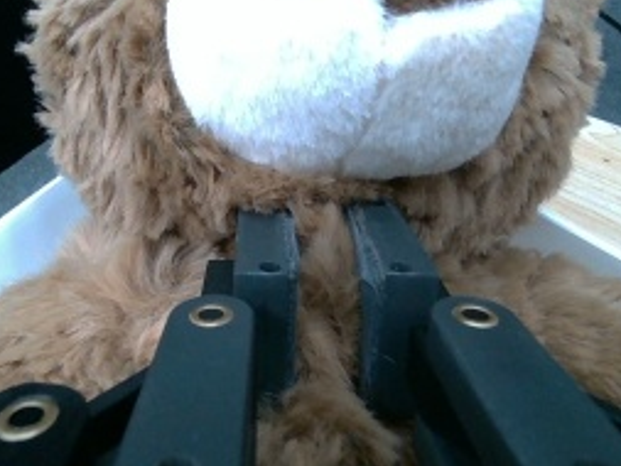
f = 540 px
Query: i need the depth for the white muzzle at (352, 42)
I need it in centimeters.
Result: About 8.6 centimeters.
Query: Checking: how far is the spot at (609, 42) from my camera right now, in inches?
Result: About 52.8 inches.
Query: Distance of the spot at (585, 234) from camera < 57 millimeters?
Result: Nope.
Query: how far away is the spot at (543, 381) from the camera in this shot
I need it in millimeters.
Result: About 68 millimeters.
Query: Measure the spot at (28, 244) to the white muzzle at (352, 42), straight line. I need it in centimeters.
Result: About 16.8 centimeters.
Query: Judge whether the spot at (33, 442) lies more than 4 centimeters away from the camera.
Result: Yep.
